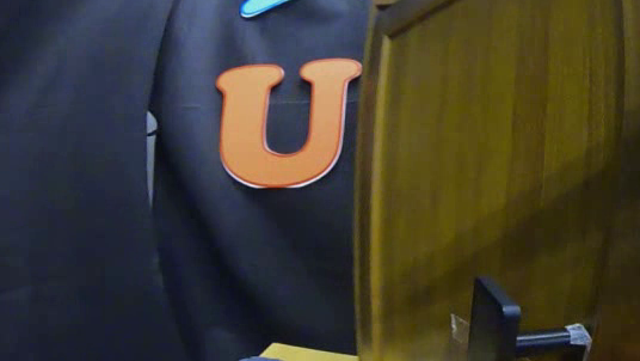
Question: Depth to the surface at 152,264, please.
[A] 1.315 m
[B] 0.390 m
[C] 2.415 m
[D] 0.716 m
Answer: [D]

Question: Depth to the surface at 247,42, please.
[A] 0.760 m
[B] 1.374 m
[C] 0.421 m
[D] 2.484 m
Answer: [A]

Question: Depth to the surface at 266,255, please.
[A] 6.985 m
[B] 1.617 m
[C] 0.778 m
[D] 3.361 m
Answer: [C]

